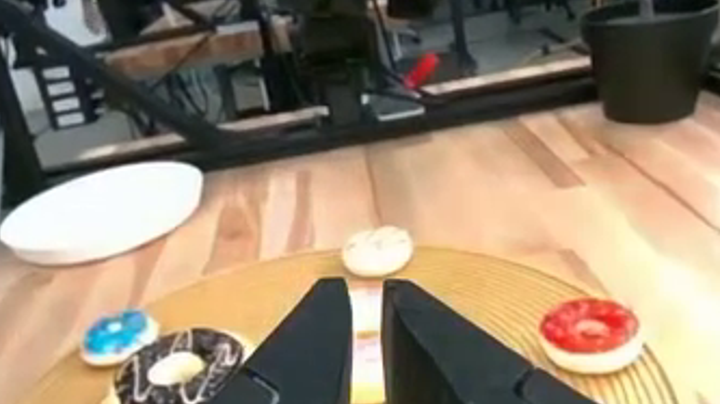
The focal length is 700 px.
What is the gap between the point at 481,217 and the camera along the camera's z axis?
0.546 m

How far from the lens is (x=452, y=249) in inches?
19.69

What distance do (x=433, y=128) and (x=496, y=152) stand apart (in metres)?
0.109

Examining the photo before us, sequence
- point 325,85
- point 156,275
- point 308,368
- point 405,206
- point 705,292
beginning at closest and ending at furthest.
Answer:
1. point 308,368
2. point 705,292
3. point 156,275
4. point 405,206
5. point 325,85

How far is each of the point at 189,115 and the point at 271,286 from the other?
1.032 feet

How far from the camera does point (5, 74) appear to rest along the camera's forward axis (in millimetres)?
712

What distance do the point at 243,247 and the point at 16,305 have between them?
0.597ft

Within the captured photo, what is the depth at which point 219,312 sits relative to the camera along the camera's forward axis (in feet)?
1.544

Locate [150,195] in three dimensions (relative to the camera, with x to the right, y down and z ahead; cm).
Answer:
(-20.5, -0.7, 67.7)

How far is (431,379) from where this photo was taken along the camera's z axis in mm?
82

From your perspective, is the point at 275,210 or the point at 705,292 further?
the point at 275,210

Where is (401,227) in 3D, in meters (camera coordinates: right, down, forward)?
(0.030, 0.020, 0.548)

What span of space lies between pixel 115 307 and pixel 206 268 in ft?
0.243

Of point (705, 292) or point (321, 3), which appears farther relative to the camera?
point (321, 3)

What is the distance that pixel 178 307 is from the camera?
1.596ft

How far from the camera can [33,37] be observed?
2.273ft

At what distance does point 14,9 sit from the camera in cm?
68.3

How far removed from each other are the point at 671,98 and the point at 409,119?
24.8 centimetres

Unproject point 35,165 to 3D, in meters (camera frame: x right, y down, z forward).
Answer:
(-0.357, -0.041, 0.752)

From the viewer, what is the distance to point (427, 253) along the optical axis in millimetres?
499

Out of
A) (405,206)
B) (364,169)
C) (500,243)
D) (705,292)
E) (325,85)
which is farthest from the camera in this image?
(325,85)

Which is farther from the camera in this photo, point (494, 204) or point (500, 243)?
point (494, 204)

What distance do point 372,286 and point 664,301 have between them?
0.566ft
